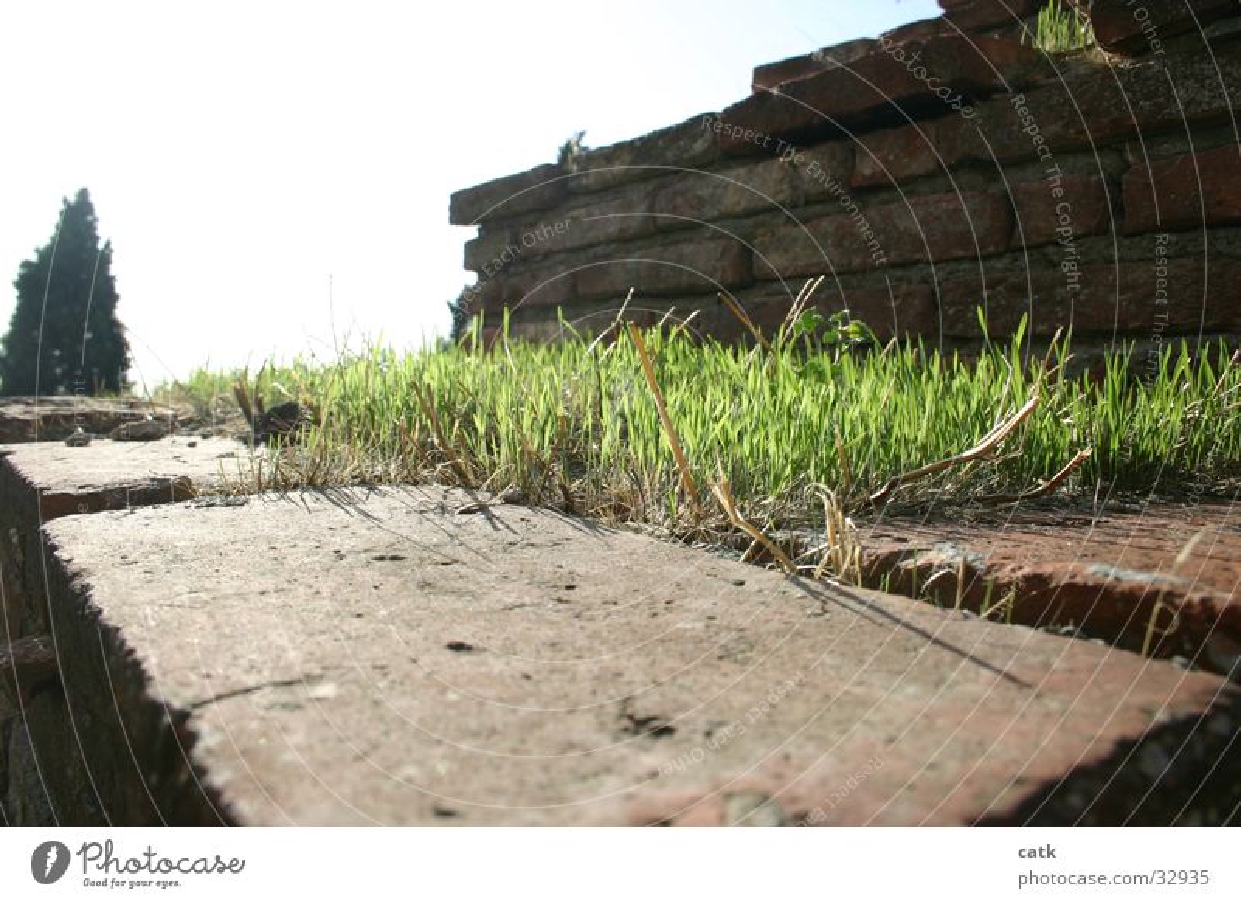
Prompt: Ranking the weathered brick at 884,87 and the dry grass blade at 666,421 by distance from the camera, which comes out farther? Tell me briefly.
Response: The weathered brick is further away.

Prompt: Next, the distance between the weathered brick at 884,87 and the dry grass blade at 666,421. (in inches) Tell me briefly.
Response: The distance is about 17.9 inches.

